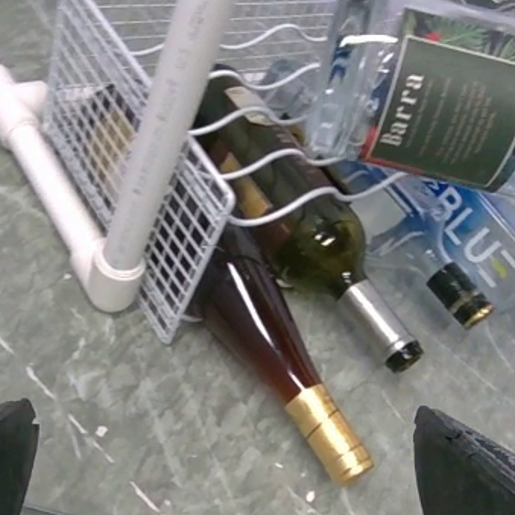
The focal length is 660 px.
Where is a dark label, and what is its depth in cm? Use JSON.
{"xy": [473, 96], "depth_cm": 31.6}
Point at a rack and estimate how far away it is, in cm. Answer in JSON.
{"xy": [139, 142], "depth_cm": 34.5}
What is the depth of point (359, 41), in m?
0.320
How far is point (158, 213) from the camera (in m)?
0.406
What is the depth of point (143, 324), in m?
0.464
